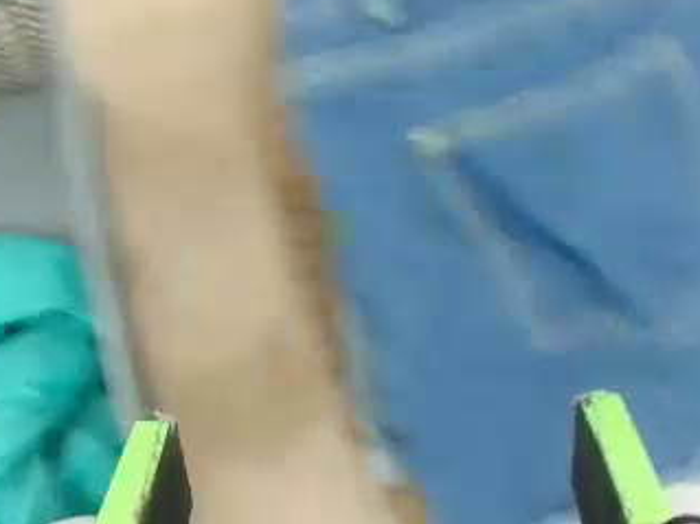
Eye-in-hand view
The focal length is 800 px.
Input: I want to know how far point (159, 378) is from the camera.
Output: Roughly 400 mm.
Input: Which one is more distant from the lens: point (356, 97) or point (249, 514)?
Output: It's point (249, 514).
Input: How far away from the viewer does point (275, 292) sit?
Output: I'd estimate 411 mm.
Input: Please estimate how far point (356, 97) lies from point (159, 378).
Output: Close to 179 mm.
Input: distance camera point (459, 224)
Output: The camera is 330 mm from point (459, 224).
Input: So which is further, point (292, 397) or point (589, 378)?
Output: Point (292, 397) is the more distant one.
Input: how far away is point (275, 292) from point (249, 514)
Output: roughly 118 mm
